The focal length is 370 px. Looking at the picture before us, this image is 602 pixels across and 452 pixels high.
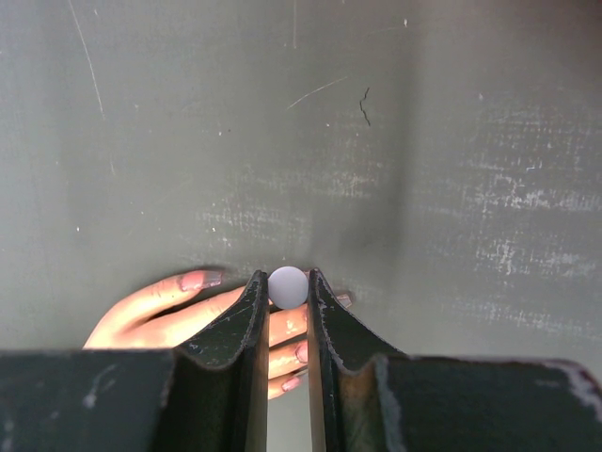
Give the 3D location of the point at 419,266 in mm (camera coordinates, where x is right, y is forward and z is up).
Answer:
(56, 174, -17)

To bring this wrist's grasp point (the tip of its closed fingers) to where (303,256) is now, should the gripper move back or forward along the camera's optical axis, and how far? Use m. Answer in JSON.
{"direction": "forward", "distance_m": 0.043}

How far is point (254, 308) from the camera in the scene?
0.103 metres

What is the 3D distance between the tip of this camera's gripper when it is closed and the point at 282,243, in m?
0.048

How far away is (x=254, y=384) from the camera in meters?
0.069

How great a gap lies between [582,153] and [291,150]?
0.122 metres

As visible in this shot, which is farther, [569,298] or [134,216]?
[134,216]

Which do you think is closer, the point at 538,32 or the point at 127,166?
the point at 538,32

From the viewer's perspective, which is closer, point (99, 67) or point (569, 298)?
point (569, 298)

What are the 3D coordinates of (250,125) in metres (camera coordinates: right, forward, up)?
(-0.025, 0.185, 0.052)

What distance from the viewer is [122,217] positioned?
227mm

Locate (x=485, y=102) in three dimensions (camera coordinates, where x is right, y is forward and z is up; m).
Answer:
(0.075, 0.149, 0.052)

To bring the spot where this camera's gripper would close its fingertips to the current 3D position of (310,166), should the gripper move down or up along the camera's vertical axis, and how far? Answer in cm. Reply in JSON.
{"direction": "up", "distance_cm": 5.1}

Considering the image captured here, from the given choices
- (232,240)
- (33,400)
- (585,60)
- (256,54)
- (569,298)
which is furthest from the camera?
(232,240)

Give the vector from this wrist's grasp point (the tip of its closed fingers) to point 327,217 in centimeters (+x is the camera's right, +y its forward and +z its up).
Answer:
(1.7, 3.4, 2.6)

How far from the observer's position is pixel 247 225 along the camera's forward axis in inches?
7.83

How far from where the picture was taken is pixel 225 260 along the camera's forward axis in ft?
0.685

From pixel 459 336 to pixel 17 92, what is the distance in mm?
297

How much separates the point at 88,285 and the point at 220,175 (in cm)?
13.4

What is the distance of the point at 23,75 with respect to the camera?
0.227m

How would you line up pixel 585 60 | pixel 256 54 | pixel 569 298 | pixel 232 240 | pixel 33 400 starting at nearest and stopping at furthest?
pixel 33 400 < pixel 585 60 < pixel 569 298 < pixel 256 54 < pixel 232 240

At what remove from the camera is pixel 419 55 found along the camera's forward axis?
0.502 ft

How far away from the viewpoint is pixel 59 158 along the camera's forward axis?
23.3 centimetres

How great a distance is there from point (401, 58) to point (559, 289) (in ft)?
0.392

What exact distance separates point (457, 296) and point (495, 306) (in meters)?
0.017

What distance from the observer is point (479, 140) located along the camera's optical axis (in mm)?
153

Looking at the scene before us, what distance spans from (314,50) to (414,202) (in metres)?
0.083
